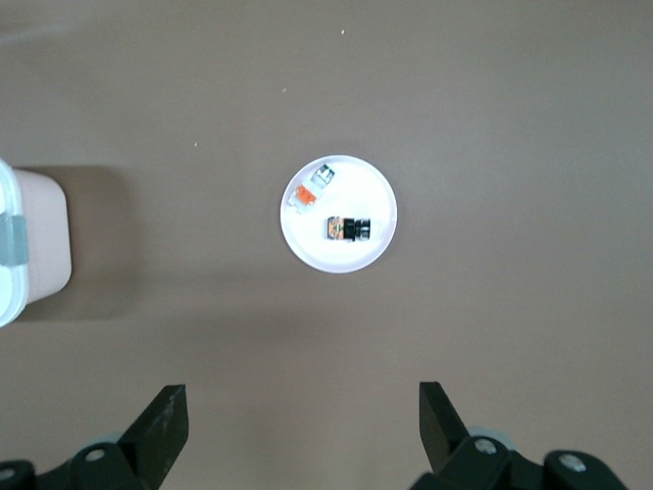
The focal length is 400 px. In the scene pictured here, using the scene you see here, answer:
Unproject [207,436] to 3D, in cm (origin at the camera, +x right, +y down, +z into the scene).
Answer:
(-20.9, 32.8, 67.8)

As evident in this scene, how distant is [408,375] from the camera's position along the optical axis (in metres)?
0.66

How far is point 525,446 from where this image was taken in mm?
666

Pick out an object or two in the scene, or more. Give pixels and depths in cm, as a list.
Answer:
- switch (349, 230): 62.0 cm
- plate (305, 245): 63.8 cm

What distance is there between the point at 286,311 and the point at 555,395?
0.47 metres

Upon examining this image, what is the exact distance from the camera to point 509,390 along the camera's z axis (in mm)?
659

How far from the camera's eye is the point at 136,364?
66.9 cm

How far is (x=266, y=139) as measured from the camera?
631 millimetres

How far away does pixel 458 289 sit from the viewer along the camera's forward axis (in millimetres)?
646

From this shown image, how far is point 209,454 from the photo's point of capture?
0.68m

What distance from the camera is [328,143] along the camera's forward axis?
630 millimetres

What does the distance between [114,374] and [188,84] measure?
1.643ft

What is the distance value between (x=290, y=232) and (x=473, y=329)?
0.34 metres

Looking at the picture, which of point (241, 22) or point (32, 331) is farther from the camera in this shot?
point (32, 331)

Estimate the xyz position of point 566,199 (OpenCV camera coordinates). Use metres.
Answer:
(0.382, -0.075, 0.629)

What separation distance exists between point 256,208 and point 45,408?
1.675 ft
